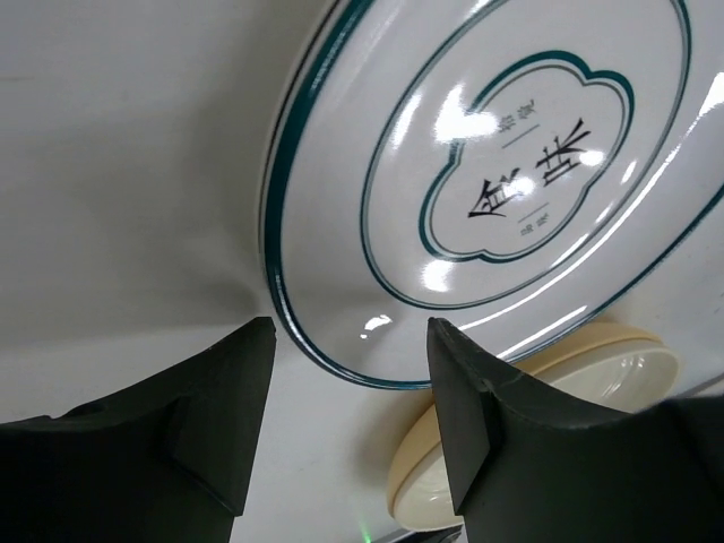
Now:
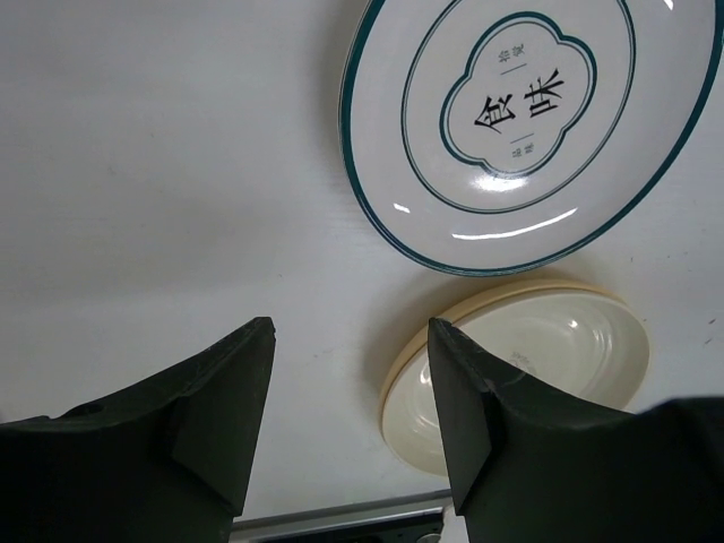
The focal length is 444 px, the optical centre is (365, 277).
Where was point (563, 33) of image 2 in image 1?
[592, 69]
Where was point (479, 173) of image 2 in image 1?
[477, 266]
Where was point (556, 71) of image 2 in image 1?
[579, 122]
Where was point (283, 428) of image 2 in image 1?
[280, 531]
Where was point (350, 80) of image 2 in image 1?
[272, 246]
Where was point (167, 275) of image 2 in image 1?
hidden
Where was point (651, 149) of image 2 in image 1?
[697, 181]
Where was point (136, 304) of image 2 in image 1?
hidden
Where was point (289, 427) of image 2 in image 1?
[287, 528]
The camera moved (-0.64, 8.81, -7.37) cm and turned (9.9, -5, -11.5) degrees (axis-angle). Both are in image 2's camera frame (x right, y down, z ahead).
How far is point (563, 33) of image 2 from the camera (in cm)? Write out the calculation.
In image 1: (592, 69)
Lens distortion: small
With the camera's turn undone = (592, 69) rotated by (-9.9, 5, 11.5) degrees = (659, 199)
Shift in y = 199 − 33 = 166 px
Pixels from centre = 199 − 277 = -78 px
Depth = (focal length × move down − pixels from centre × move ahead) / shift = (444 × 8.81 − (-78) × (-7.37)) / 166 = (3911.64 − 574.86) / 166 = 3336.78 / 166 = 20.1 cm
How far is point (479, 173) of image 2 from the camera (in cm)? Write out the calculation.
In image 1: (477, 266)
Lens distortion: small
With the camera's turn undone = (477, 266) rotated by (-9.9, 5, 11.5) degrees = (513, 371)
Shift in y = 371 − 173 = 198 px
Pixels from centre = 371 − 277 = 94 px
Depth = (focal length × move down − pixels from centre × move ahead) / shift = (444 × 8.81 − 94 × (-7.37)) / 198 = (3911.64 − (-692.78)) / 198 = 4604.42 / 198 = 23.3 cm
